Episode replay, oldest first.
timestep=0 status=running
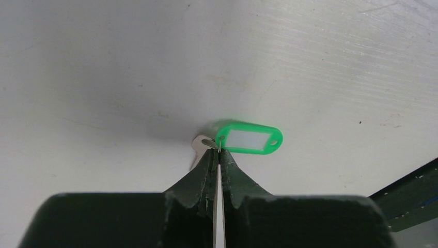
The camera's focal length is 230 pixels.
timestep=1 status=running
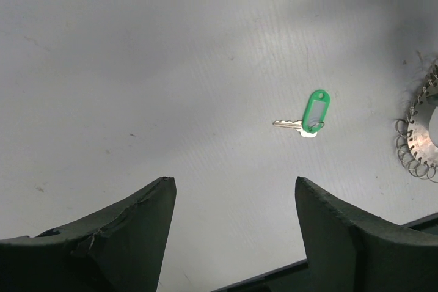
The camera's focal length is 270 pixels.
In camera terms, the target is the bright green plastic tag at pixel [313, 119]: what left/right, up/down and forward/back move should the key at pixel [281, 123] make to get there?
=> Right 3.7 cm, up 0.5 cm, back 0.1 cm.
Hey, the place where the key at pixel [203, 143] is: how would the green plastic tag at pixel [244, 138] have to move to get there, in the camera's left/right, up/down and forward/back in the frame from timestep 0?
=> Left 2.8 cm, down 0.4 cm, back 0.0 cm.
